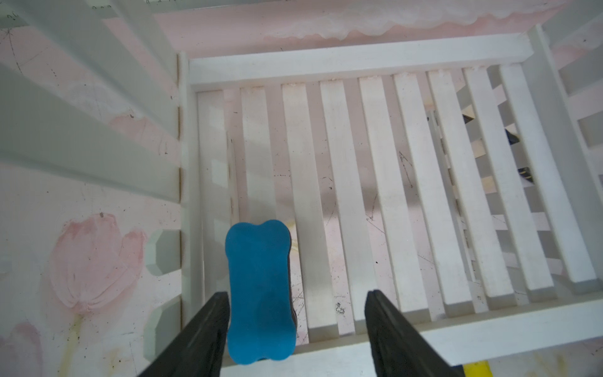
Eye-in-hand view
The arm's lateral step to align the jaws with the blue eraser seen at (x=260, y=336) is 0.020 meters to the left.
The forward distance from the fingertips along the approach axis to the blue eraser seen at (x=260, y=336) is 0.005 meters.
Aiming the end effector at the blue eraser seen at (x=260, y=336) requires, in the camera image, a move down.
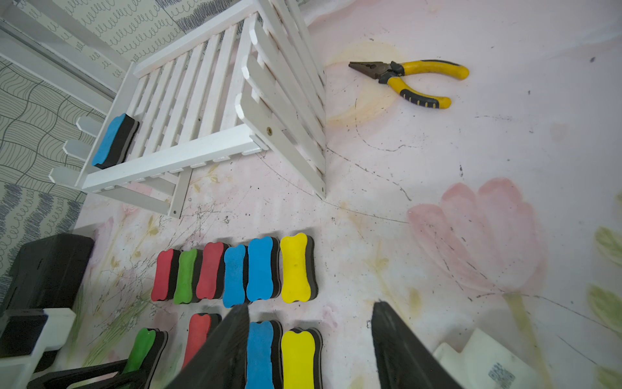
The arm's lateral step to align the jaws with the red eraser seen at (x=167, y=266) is 0.224 meters to the left.
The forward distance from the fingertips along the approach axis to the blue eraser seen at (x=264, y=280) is 0.128 meters.
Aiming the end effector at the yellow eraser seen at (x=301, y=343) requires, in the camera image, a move down.
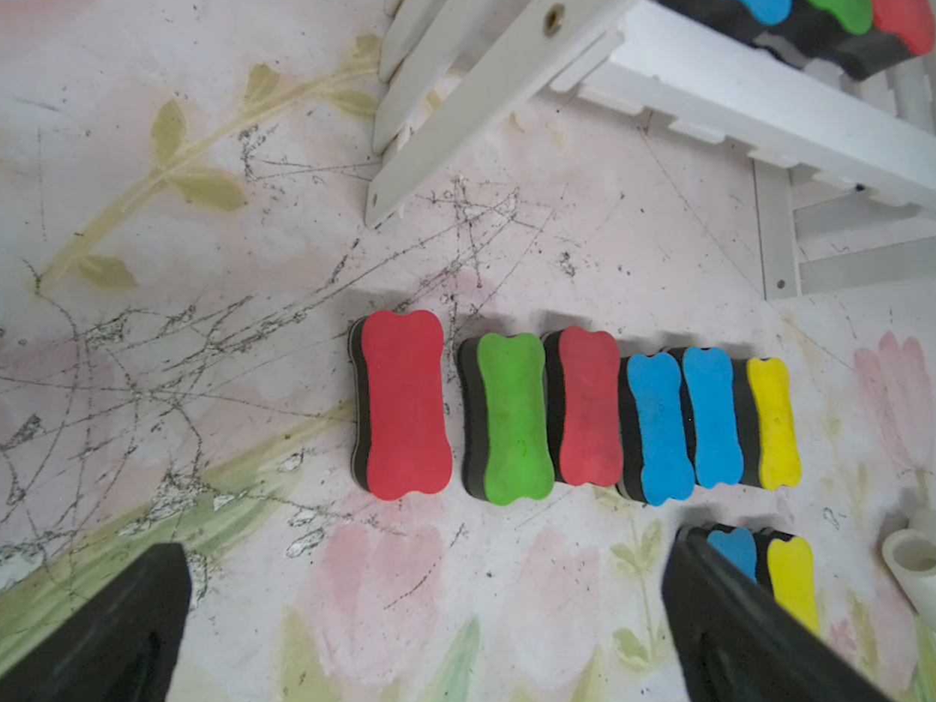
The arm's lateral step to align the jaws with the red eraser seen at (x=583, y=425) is 0.076 meters to the right.
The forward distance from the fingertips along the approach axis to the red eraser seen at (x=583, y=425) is 0.129 meters.
